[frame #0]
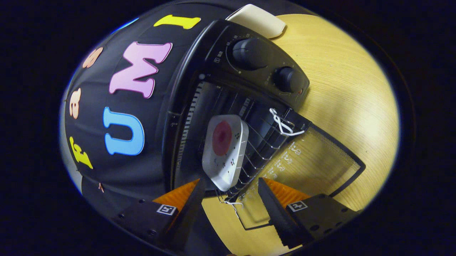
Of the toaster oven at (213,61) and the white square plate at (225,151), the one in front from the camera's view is the toaster oven.
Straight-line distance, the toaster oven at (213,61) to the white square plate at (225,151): 0.179 meters.
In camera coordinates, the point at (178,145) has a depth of 0.120 meters.
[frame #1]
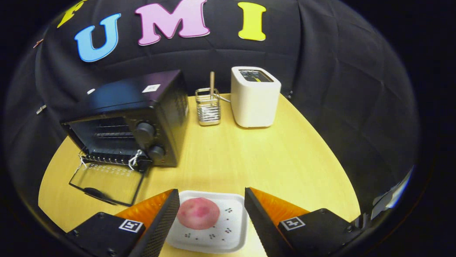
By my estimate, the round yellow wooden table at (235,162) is 0.354 meters from the camera.
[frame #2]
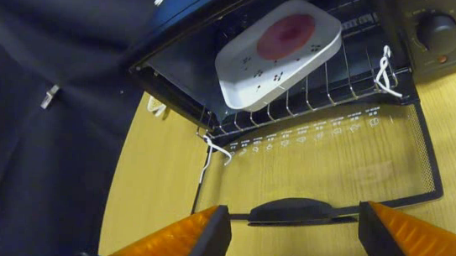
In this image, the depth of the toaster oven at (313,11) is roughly 0.288 meters.
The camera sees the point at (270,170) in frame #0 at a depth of 0.225 meters.
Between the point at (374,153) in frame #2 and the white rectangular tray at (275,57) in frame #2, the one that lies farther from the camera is the white rectangular tray at (275,57) in frame #2.
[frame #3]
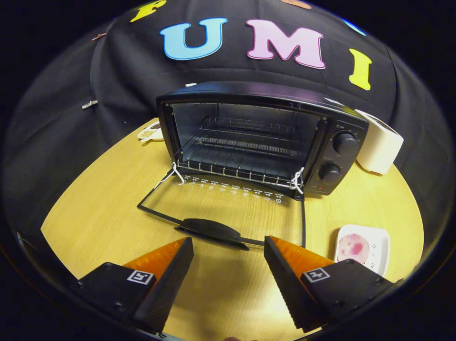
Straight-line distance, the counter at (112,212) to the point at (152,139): 0.356 meters.
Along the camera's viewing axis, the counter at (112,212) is 0.262 meters out.
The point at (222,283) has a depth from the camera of 0.163 meters.
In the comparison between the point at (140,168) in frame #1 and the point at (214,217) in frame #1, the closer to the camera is the point at (214,217) in frame #1.
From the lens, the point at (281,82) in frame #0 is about 0.117 meters away.
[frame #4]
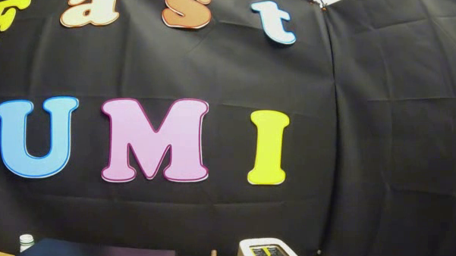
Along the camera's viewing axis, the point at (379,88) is 0.913 meters out.
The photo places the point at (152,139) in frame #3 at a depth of 0.525 meters.
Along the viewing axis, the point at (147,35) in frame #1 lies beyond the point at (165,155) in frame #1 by 0.187 meters.
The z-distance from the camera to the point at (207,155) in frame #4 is 0.864 meters.
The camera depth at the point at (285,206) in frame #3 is 0.274 meters.
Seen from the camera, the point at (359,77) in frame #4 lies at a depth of 1.007 meters.
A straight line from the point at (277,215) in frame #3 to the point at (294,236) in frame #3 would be 0.056 meters long.
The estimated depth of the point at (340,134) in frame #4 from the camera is 1.054 meters.
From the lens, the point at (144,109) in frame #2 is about 0.715 meters away.
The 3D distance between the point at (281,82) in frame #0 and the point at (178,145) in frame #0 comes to 0.145 meters.
